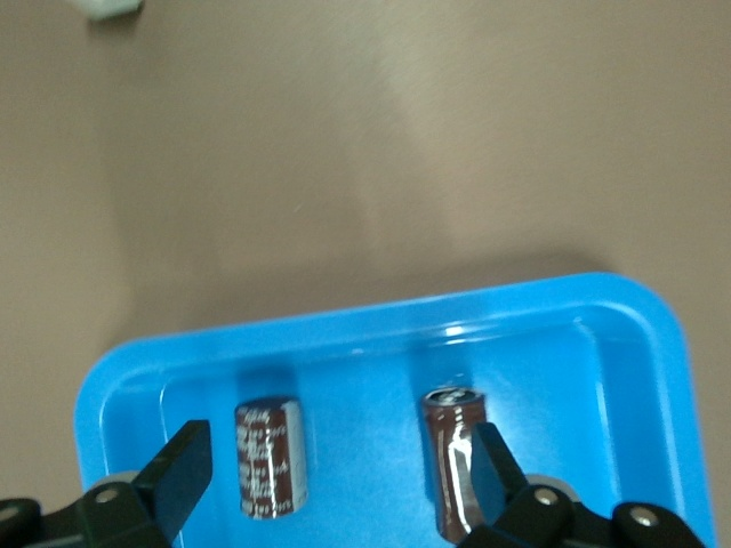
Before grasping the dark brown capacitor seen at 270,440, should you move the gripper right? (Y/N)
N
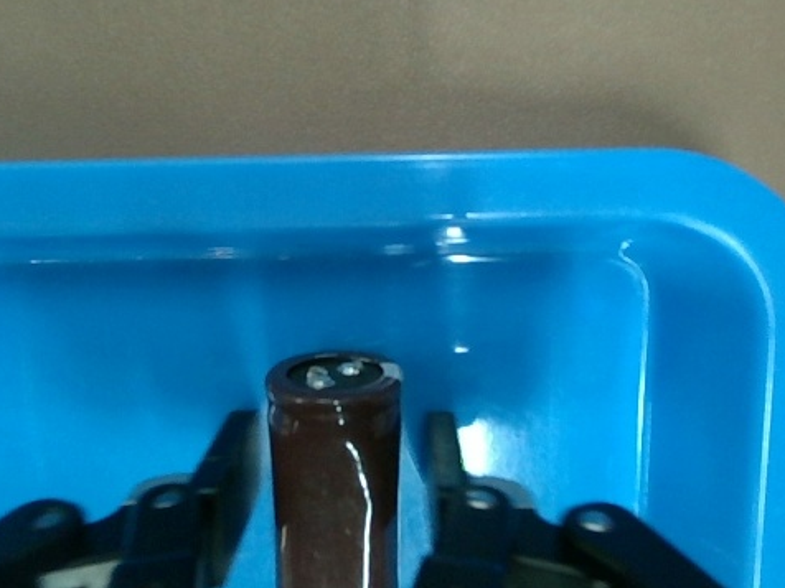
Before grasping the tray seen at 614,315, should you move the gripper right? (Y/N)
Y
